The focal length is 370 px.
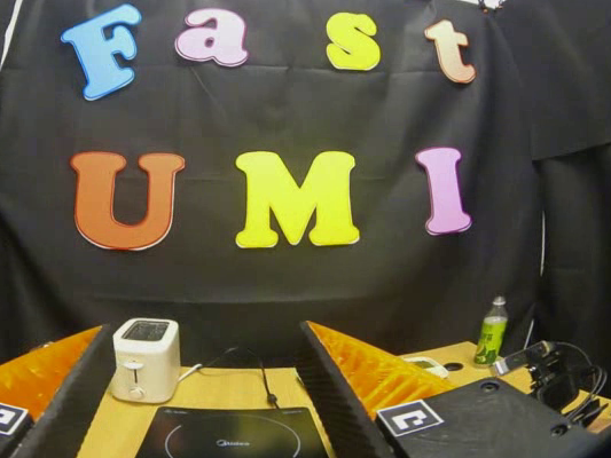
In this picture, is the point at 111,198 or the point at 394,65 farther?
the point at 394,65

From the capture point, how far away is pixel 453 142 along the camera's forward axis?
1067mm

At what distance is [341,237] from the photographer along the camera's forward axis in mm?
1020

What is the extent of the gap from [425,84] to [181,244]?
930 millimetres

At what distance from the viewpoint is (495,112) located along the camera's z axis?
113.0 centimetres

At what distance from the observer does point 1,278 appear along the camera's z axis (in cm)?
78.4

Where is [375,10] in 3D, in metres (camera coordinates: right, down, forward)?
(0.302, -0.852, 1.083)

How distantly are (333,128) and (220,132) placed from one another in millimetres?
330

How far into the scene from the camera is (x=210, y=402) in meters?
0.672

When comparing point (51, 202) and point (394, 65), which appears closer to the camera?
point (51, 202)

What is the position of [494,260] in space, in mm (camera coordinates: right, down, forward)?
(637, 141, 1110)

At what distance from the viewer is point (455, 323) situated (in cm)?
107.8

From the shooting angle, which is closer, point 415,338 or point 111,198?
point 111,198

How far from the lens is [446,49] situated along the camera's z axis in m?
1.085

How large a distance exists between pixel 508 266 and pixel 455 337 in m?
0.314

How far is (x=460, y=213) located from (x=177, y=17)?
3.780ft

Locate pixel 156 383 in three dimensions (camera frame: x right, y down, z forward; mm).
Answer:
(-253, 341, 594)

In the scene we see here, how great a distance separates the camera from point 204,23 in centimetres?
97.2

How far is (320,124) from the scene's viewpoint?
1.034 m

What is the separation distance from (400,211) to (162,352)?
75.3 cm

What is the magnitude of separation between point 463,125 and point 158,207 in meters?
0.974
